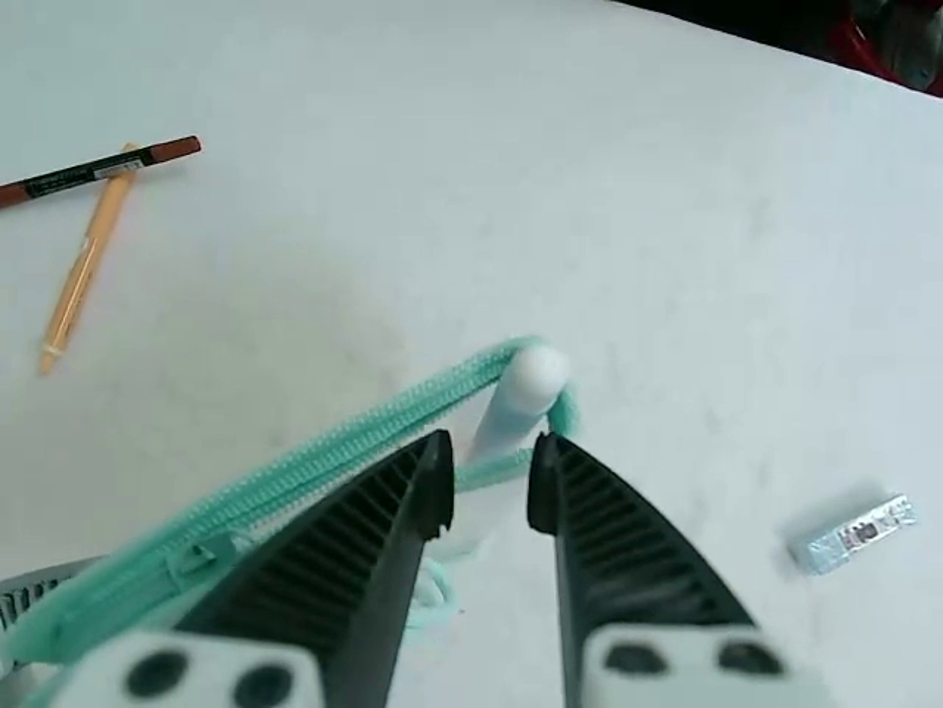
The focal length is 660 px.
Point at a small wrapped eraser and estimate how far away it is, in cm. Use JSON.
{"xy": [855, 533], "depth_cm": 33.5}
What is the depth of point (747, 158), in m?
0.402
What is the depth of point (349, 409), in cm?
34.9
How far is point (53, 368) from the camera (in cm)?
34.8
